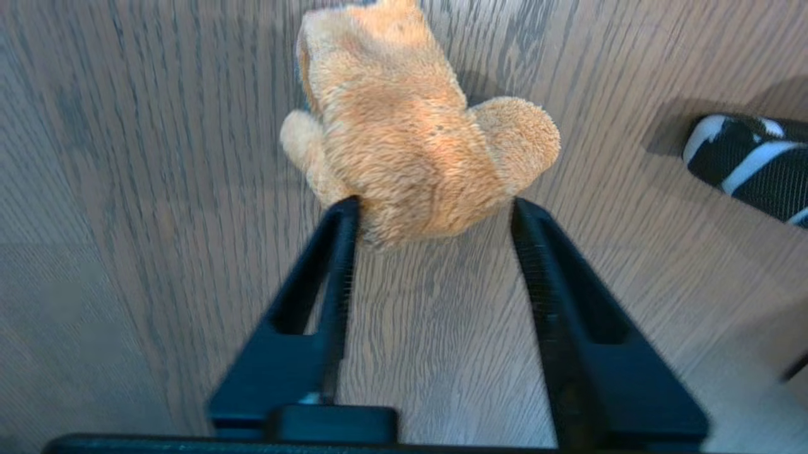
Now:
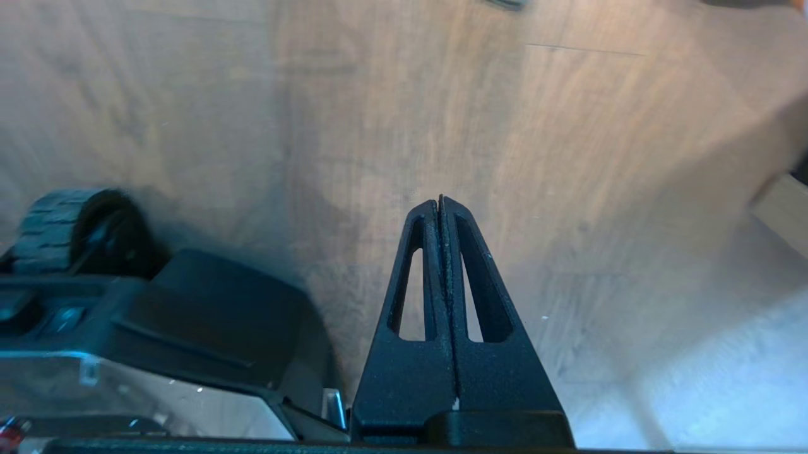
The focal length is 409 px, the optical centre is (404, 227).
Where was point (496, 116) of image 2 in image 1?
[451, 324]
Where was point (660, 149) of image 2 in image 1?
[670, 336]
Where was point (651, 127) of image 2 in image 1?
[658, 317]
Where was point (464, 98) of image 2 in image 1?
[403, 308]
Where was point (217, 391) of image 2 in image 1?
out of view
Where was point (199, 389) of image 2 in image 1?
out of view
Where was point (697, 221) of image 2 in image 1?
[714, 396]
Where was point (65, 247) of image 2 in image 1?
out of view
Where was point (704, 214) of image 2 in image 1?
[723, 389]
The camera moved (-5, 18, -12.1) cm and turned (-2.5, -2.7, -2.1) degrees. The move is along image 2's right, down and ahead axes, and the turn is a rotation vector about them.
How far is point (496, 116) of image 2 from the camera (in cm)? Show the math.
Same point in image 1: (451, 324)
Lens distortion: small
Corrected for the turn = (451, 324) rotated by (2.5, 2.7, 2.1) degrees = (467, 308)
Disparity in y = 308 - 116 = 192 px
Pixels from centre = 308 - 227 = 81 px
Depth = (focal length · move down - pixels from centre · move ahead) / disparity = (409 · 18 - 81 · (-12.1)) / 192 = (7362 - (-980.1)) / 192 = 8342.1 / 192 = 43.4 cm
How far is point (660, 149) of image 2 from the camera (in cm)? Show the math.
Same point in image 1: (670, 336)
Lens distortion: small
Corrected for the turn = (670, 336) rotated by (2.5, 2.7, 2.1) degrees = (691, 330)
Disparity in y = 330 - 149 = 181 px
Pixels from centre = 330 - 227 = 103 px
Depth = (focal length · move down - pixels from centre · move ahead) / disparity = (409 · 18 - 103 · (-12.1)) / 181 = (7362 - (-1246.3)) / 181 = 8608.3 / 181 = 47.6 cm
